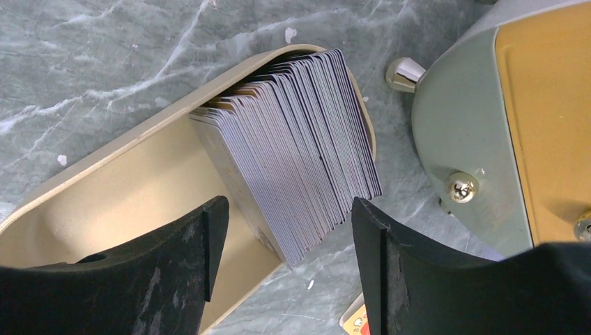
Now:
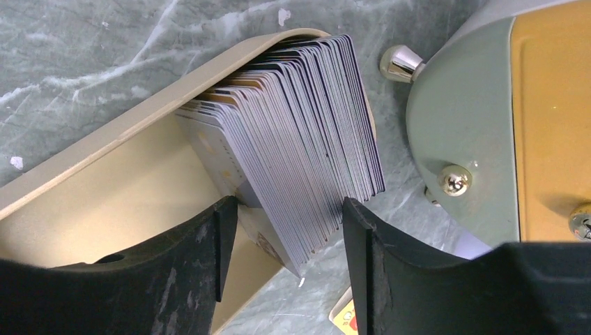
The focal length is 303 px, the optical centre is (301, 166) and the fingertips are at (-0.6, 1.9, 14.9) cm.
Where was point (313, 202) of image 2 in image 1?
[306, 201]
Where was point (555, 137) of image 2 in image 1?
[551, 143]
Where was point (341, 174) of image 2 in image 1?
[335, 175]
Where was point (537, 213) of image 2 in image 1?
[545, 220]
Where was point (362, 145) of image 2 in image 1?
[355, 148]
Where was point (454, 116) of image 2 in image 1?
[454, 124]
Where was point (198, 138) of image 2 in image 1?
[207, 139]
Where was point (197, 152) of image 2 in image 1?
[208, 152]
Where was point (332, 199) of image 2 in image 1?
[326, 198]
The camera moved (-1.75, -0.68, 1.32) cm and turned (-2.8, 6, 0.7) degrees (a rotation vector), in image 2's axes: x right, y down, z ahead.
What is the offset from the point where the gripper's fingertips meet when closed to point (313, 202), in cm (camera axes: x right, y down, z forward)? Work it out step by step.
Same point in image 1: (306, 201)
Lens distortion: small
With the camera's turn undone = (306, 201) rotated by (2.8, -6, -0.7) degrees = (275, 186)
Parallax in x = 275 - 313 = -38 px
Pixels from centre = 275 - 301 = -26 px
Depth = (focal length × move right - pixels from centre × move ahead) / parallax = (303 × (-1.75) - (-26) × 1.32) / (-38) = (-530.25 - (-34.32)) / (-38) = -495.93 / (-38) = 13.1 cm
Right of the camera = (x - centre x) × depth / focal length = (313 - 301) × 13.1 / 303 = 0.5 cm
Down from the camera = (y - centre y) × depth / focal length = (202 - 166) × 13.1 / 303 = 1.6 cm
From the fingertips = (right, down, depth) - fingertips = (0.5, 1.6, 13.1) - (-0.6, 1.9, 14.9) = (1.1, -0.3, -1.8) cm
Between the fingers? maybe
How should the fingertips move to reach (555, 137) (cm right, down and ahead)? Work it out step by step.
Same point in image 1: (551, 143)
Lens distortion: small
With the camera's turn undone = (551, 143) rotated by (2.8, -6, -0.7) degrees = (502, 128)
Parallax in x = 502 - 555 = -53 px
Pixels from centre = 502 - 301 = 201 px
Depth = (focal length × move right - pixels from centre × move ahead) / parallax = (303 × (-1.75) - 201 × 1.32) / (-53) = (-530.25 - 265.32) / (-53) = -795.57 / (-53) = 15.0 cm
Right of the camera ≈ 12.8 cm
Down from the camera ≈ -1.4 cm
From the fingertips = (right, down, depth) - fingertips = (12.8, -1.4, 15.0) - (-0.6, 1.9, 14.9) = (13.4, -3.3, 0.1) cm
Between the fingers? no
